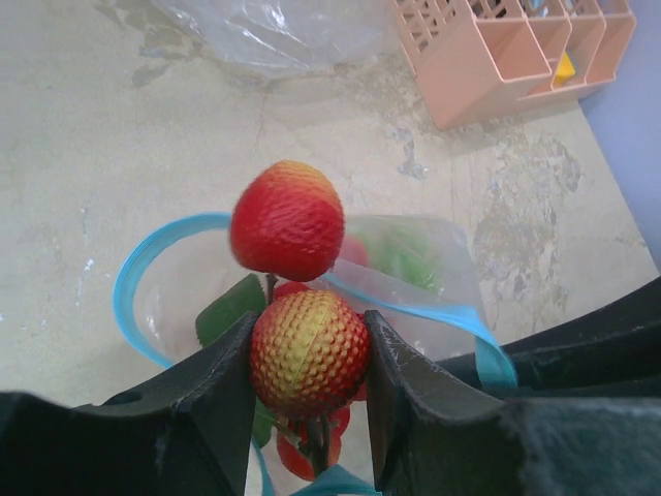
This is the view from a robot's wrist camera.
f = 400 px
Quick one: pixel x=265, y=368 nearer the lens than pixel x=553, y=385? yep
I'd like the distance from the camera to pixel x=75, y=113. Answer in mm. Just the number. 275
Please report the distance between the lens and pixel x=565, y=373. Answer in mm. Just the number. 142
So how far away from us is pixel x=255, y=102 in this picture, in mm? Just the number. 340
Tell me the distance between the camera and pixel x=397, y=134. Answer in mm. Just the number. 402
What's the depth of pixel x=212, y=457 in this frame, in mm? Just the number. 70
Based on this photo, what's the distance between pixel x=265, y=368 and pixel x=397, y=134, in mm? Just the number. 339
Could you tell me how far apart pixel x=255, y=102 and pixel x=75, y=113 really are, in mm? Just the number. 133
